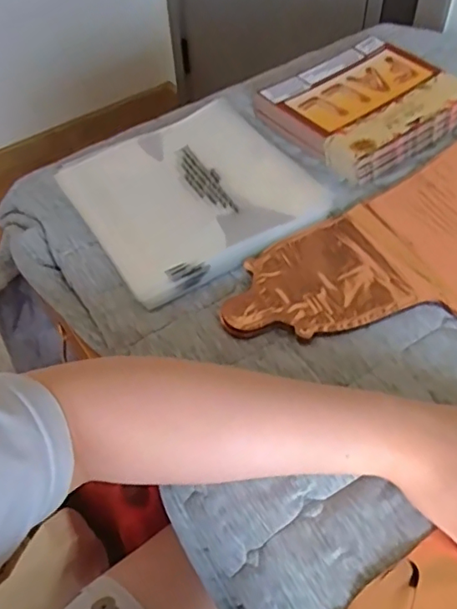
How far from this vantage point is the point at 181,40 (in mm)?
1800

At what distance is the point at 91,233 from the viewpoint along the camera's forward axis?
0.558m

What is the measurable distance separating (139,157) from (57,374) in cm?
29.0

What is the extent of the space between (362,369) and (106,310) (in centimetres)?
22.9

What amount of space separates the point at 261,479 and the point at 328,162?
366mm

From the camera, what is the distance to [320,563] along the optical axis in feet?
1.192

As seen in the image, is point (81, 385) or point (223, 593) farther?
point (223, 593)

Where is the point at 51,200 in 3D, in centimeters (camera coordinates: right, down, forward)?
(-18.3, -10.7, 58.3)

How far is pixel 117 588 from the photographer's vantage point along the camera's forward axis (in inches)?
21.84

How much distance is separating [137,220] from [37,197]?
115 mm

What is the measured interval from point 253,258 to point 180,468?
21.6 centimetres

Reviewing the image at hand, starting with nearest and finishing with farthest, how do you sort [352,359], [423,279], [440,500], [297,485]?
[440,500], [297,485], [352,359], [423,279]

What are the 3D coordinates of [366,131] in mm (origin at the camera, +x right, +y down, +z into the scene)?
(147, -185, 599)

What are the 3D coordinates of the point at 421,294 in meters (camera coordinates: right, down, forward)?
(0.173, -0.009, 0.498)

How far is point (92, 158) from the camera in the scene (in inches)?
23.49

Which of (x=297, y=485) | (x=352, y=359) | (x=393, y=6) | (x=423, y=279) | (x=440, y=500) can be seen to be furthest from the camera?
(x=393, y=6)

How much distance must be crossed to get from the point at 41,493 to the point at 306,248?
310 millimetres

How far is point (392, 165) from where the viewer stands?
0.604 metres

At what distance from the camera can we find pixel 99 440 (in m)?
0.376

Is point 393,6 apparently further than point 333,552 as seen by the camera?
Yes

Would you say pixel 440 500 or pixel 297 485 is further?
pixel 297 485

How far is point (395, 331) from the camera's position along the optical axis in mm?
475

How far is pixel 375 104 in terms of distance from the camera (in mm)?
635
